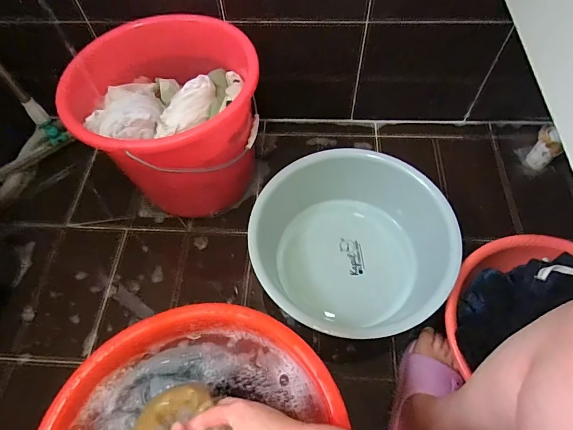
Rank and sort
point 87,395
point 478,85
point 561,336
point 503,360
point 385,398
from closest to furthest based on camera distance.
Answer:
point 561,336 → point 503,360 → point 87,395 → point 385,398 → point 478,85

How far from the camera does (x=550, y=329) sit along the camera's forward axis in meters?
0.343

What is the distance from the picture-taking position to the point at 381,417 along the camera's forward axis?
66.5 cm

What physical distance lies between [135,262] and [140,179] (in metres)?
0.201

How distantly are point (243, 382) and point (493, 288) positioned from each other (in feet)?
1.394

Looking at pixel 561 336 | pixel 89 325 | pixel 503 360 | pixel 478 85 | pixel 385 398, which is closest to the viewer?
pixel 561 336

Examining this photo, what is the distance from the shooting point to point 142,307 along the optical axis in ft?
2.620

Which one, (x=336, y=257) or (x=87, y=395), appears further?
(x=336, y=257)

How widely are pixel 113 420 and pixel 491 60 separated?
97.6 cm

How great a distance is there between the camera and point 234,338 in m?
0.515

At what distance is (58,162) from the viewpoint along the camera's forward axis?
3.391 ft

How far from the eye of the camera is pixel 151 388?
19.16 inches

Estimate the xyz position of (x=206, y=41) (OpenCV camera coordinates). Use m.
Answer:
(-0.165, -0.356, 0.770)

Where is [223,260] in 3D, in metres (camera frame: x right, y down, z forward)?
(-0.141, 0.101, 0.839)

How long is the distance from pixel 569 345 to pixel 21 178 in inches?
45.18

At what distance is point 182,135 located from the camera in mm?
639

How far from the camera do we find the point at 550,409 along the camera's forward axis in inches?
11.82

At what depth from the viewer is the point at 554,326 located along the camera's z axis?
1.117ft

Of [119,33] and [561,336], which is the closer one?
[561,336]

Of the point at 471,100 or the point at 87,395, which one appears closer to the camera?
the point at 87,395

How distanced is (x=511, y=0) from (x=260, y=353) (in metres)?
0.731

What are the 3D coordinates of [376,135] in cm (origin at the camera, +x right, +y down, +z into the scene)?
(24.0, -21.2, 100.3)

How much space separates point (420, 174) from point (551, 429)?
52.5 cm
